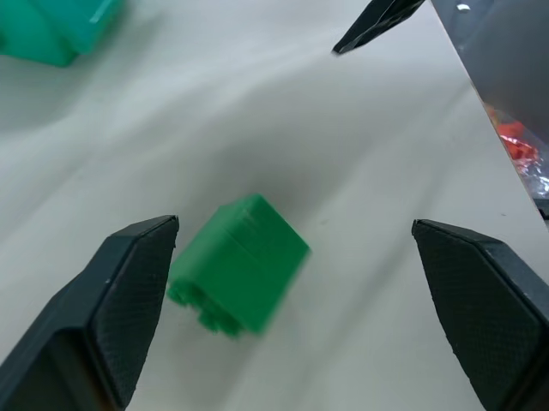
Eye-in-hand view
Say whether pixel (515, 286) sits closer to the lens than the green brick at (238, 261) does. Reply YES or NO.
YES.
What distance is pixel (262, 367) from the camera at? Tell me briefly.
It's roughly 12.5 centimetres from the lens.
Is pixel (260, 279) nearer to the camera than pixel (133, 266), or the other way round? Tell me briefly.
It looks like pixel (133, 266) is nearer.
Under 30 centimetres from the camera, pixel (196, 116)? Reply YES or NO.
YES.
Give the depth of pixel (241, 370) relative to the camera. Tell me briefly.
12.2 centimetres, roughly.
